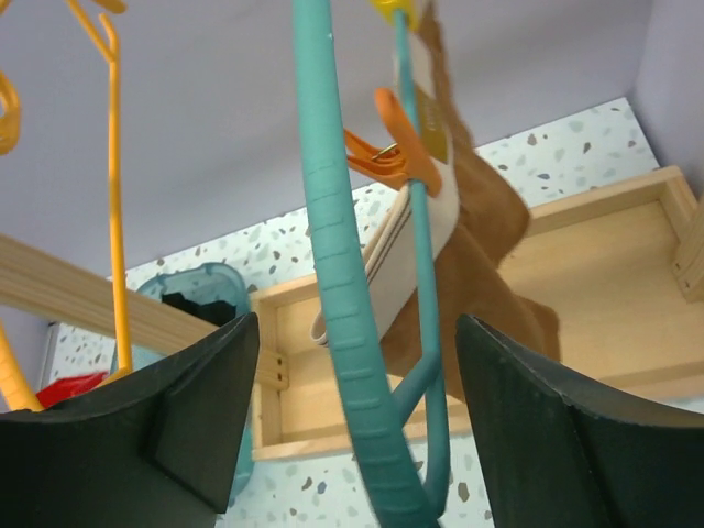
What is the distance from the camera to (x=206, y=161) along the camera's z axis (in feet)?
2.02

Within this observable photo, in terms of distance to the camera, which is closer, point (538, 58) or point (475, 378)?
point (475, 378)

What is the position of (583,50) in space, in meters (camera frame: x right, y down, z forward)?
(0.263, -0.260, 0.504)

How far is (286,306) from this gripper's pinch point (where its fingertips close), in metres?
0.54

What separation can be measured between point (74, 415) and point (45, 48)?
536mm

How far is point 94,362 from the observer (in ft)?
2.69

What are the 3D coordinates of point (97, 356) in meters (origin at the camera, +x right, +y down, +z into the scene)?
(-0.507, 0.166, 0.824)

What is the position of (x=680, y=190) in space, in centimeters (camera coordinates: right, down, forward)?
(34.7, -8.7, 46.3)

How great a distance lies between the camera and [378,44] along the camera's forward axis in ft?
1.55

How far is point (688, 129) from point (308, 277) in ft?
1.59

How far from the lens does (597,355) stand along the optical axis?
18.98 inches

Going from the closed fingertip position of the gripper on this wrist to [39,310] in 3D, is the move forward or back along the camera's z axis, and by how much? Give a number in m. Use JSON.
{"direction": "forward", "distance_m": 0.184}

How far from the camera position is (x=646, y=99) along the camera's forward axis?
1.786ft

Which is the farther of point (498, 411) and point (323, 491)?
point (323, 491)

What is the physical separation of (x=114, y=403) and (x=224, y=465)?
0.05 m

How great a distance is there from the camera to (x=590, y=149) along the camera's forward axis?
574 mm

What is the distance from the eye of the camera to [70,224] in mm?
727

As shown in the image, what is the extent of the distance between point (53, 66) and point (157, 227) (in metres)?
0.33

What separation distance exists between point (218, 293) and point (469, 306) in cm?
56.2

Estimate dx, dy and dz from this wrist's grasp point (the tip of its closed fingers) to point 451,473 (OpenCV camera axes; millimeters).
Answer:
(108, 221, 356)

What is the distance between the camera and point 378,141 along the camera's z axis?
0.61 m

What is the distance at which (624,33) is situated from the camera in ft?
1.60

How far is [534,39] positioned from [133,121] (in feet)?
1.61

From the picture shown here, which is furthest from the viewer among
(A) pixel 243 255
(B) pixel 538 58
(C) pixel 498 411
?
(A) pixel 243 255

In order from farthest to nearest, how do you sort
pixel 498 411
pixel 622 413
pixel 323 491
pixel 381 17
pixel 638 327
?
pixel 323 491
pixel 638 327
pixel 381 17
pixel 498 411
pixel 622 413

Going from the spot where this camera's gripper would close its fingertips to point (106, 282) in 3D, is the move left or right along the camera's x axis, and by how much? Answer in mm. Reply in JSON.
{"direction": "left", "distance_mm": 226}

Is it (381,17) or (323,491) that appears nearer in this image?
(381,17)
